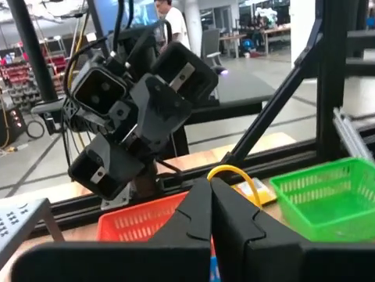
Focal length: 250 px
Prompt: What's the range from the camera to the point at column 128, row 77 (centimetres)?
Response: 28.8cm.

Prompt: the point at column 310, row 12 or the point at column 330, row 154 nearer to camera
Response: The point at column 330, row 154.

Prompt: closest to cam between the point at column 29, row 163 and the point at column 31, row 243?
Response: The point at column 31, row 243.

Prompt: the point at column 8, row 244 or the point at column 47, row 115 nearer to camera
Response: The point at column 8, row 244.

